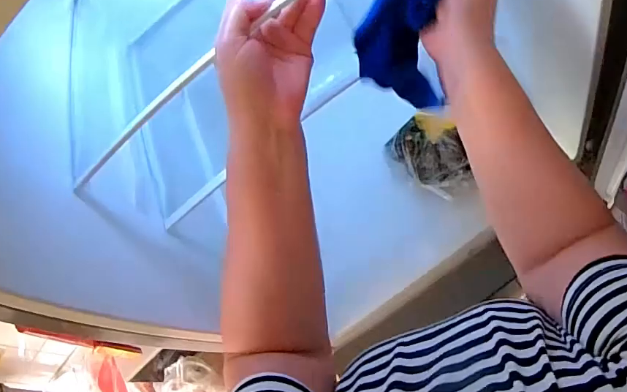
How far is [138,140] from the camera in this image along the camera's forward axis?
53.7cm

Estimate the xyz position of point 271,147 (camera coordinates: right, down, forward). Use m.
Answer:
(-0.033, -0.036, 0.340)

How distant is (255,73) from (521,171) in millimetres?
233

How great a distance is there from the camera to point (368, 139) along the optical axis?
29.90 inches

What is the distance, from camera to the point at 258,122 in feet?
1.09

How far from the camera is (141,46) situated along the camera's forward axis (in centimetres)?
64.1

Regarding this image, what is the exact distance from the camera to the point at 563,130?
1.757 feet

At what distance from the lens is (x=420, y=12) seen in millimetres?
337

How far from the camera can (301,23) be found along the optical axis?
33.9 cm

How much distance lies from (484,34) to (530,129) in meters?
0.09

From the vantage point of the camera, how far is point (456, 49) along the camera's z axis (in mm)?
340

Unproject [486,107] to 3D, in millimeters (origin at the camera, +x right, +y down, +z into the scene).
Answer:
(141, -73, 345)

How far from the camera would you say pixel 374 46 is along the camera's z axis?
15.61 inches

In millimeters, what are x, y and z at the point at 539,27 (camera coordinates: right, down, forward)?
(238, -185, 417)
